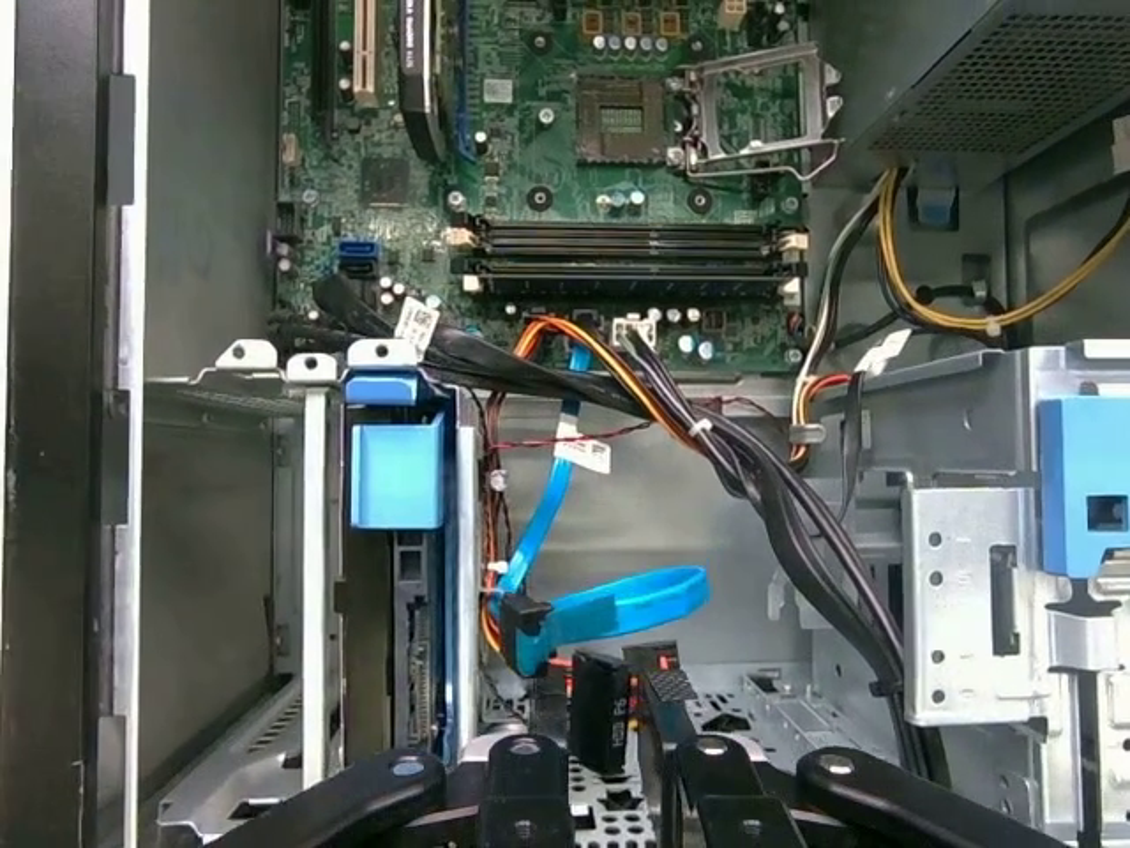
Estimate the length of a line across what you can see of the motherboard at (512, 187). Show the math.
Actual size ≈ 24.2 cm
Endpoints: (280, 185), (802, 190)
Size in pixels = √((802 - 280)² + (190 - 185)²) = 522 px
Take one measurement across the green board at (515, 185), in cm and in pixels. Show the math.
Actual size ≈ 24.0 cm
Endpoints: (279, 181), (798, 190)
Size in pixels = √((798 - 279)² + (190 - 181)²) = 519 px
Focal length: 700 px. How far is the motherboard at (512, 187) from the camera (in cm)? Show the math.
Distance = focal length × actual size / size in pixels = 700 × 24.2 / 522 = 32.5 cm
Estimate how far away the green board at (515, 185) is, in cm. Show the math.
Distance = focal length × actual size / size in pixels = 700 × 24.0 / 519 = 32.4 cm
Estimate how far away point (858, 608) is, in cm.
21.6
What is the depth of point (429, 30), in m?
0.26
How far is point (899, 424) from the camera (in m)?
0.25
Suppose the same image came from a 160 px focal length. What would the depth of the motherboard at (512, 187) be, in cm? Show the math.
Distance = focal length × actual size / size in pixels = 160 × 24.2 / 522 = 7.4 cm
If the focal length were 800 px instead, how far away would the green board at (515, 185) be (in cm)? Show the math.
Distance = focal length × actual size / size in pixels = 800 × 24.0 / 519 = 37.0 cm
